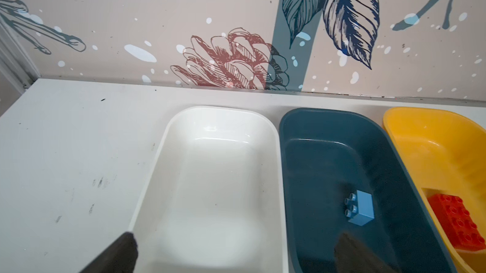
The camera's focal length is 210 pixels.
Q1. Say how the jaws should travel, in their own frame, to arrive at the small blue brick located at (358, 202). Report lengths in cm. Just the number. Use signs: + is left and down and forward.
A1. -16.9, 12.5, 13.8

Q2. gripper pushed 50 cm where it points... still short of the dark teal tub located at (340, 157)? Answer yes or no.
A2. No.

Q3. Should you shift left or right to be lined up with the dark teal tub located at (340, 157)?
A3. right

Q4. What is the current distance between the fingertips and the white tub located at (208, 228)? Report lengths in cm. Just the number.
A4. 20.1

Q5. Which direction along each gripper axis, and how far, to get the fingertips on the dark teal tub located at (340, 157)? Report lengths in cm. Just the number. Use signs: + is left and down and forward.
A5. -18.5, 11.9, 22.6

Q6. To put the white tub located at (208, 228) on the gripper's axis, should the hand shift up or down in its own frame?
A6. down

